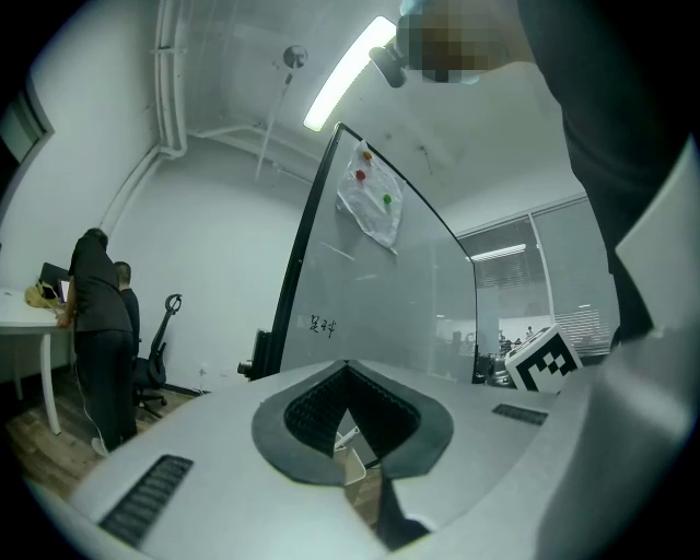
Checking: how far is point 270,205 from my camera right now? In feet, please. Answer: approx. 7.0 ft
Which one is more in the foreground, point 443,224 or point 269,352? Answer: point 269,352
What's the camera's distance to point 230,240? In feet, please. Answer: approx. 5.8 ft
